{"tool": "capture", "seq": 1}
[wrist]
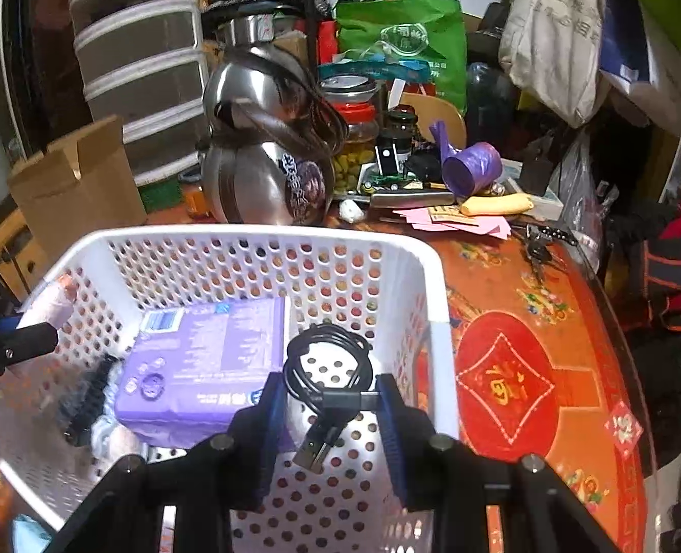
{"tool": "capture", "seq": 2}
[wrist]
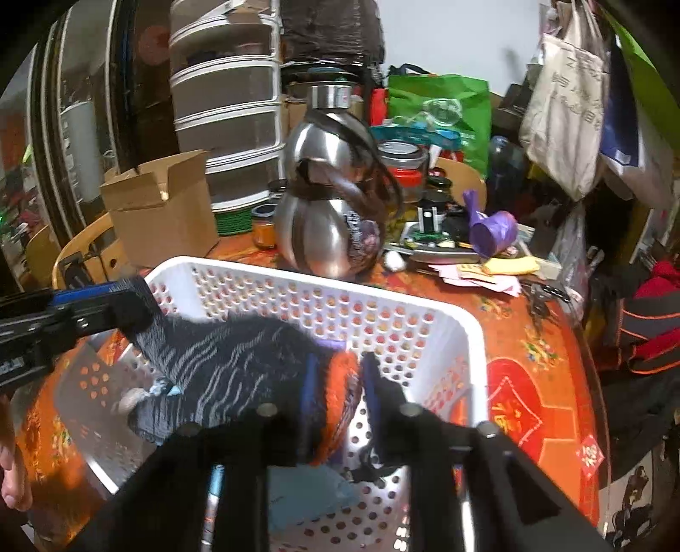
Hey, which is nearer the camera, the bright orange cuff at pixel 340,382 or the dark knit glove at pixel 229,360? The bright orange cuff
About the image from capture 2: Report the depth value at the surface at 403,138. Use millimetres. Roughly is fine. Around 763 mm
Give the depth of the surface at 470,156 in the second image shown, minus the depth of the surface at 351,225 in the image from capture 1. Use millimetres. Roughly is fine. 293 mm
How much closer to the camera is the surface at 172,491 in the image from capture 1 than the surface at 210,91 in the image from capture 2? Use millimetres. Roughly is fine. 273 mm
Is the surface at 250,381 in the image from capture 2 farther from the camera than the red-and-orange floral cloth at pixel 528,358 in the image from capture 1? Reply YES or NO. NO
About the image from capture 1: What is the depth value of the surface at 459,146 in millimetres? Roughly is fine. Around 766 mm
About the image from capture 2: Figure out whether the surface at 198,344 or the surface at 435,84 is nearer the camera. The surface at 198,344
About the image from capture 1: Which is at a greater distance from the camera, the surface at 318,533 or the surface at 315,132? The surface at 315,132
